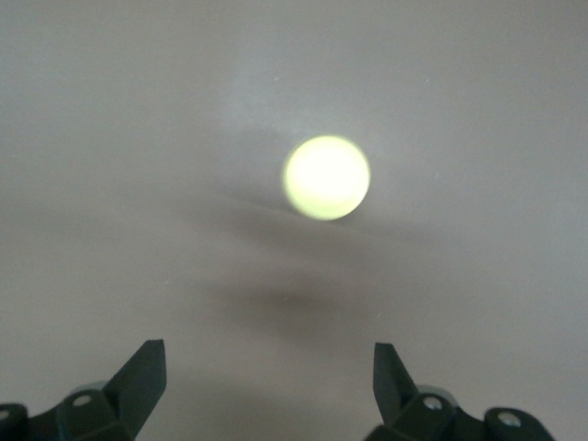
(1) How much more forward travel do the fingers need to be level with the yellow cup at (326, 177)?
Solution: 8.0 centimeters
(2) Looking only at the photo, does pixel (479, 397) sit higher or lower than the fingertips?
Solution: lower
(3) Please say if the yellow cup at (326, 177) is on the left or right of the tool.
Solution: right
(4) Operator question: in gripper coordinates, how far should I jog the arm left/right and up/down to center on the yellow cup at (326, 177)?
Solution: right 3.1 centimeters, up 8.0 centimeters
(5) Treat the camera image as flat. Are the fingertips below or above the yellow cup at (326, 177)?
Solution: below
